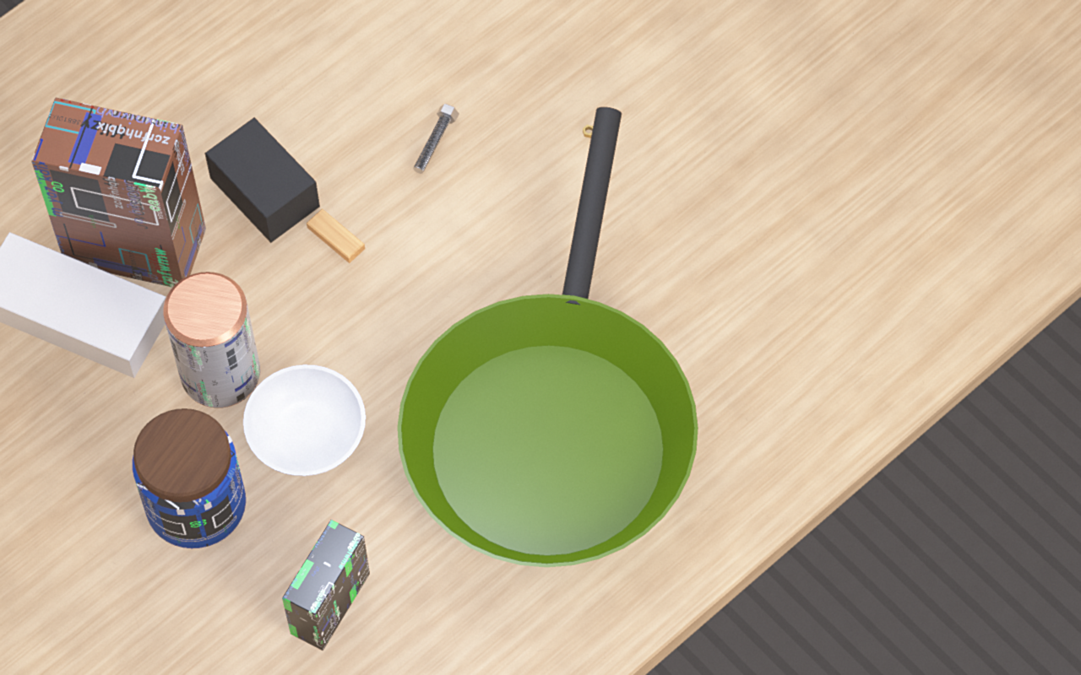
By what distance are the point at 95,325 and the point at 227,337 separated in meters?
0.155

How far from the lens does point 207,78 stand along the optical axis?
8.467 ft

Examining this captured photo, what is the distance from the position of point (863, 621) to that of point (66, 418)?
45.86 inches

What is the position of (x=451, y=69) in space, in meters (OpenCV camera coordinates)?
(-0.077, -0.232, 2.583)

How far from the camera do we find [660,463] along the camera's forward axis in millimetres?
2411

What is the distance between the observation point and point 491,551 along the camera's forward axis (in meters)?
2.343

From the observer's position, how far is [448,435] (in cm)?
242.4

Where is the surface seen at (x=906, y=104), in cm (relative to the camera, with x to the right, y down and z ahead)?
(31.4, -20.0, 256.4)

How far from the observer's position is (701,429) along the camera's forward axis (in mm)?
2429

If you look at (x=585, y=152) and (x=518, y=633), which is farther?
(x=585, y=152)

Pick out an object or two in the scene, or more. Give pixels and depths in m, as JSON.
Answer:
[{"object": "block", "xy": [335, 235], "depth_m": 2.499}, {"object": "pan", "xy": [551, 413], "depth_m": 2.432}]

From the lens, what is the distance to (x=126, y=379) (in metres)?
2.453

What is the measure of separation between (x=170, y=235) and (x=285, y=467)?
0.208 metres

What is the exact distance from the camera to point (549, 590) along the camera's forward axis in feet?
7.769

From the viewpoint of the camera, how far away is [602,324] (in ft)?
7.996

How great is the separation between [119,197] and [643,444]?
0.465 metres

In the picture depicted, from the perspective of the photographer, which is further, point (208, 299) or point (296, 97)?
point (296, 97)
